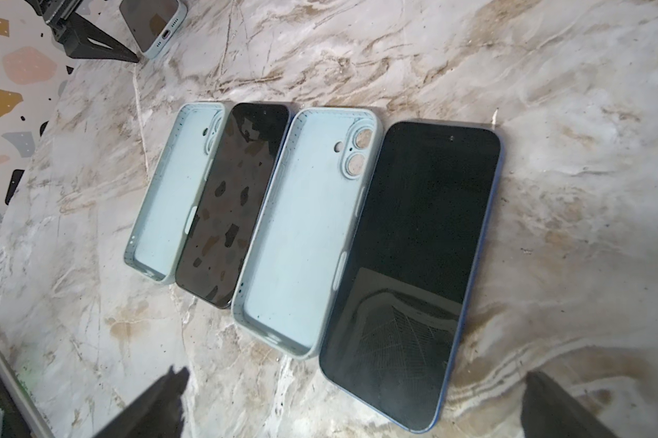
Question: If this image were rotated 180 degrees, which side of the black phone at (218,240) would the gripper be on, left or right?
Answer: left

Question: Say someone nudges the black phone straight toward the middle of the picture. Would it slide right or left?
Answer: right

